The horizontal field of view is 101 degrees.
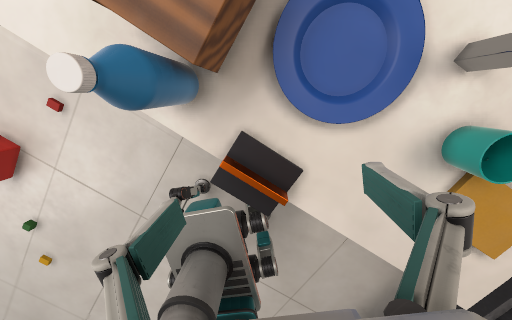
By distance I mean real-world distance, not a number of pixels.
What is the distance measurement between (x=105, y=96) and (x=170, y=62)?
0.412ft

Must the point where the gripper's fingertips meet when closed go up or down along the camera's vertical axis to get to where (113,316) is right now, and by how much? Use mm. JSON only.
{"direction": "down", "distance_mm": 35}

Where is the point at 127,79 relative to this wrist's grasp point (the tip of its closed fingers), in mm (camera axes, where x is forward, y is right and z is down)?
(69, -153, -118)

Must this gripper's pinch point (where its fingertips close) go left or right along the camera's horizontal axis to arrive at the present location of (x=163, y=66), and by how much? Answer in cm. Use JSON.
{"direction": "left", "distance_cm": 13.7}

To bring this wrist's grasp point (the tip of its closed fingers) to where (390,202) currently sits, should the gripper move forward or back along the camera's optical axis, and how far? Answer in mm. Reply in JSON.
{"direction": "back", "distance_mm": 44}

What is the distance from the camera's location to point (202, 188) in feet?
4.09

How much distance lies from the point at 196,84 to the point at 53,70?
245mm

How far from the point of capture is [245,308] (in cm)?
76.1

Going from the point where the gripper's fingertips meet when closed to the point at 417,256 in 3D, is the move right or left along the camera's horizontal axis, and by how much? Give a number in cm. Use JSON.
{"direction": "right", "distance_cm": 4.6}

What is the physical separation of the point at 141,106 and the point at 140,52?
0.209 ft

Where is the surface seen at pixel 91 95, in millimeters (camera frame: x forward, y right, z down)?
(1200, -922, -361)

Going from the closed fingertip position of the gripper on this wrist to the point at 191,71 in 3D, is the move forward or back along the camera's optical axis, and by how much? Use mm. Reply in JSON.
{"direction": "forward", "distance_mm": 236}

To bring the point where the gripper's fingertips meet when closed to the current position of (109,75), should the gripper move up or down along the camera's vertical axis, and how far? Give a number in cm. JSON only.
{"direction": "up", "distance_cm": 11.6}

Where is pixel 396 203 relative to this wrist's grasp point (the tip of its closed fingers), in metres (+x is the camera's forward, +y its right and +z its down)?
(-0.052, 0.068, -0.004)

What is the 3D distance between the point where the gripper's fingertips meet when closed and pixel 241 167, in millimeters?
285

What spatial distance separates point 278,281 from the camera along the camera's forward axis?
151.4 cm

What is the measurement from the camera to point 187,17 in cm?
27.7

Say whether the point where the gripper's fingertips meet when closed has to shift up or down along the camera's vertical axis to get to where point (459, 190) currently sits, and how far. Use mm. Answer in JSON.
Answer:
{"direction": "down", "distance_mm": 36}

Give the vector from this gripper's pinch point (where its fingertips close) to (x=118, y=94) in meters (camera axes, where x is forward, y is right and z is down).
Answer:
(0.071, -0.164, -0.102)

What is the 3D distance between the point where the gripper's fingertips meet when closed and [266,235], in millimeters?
866
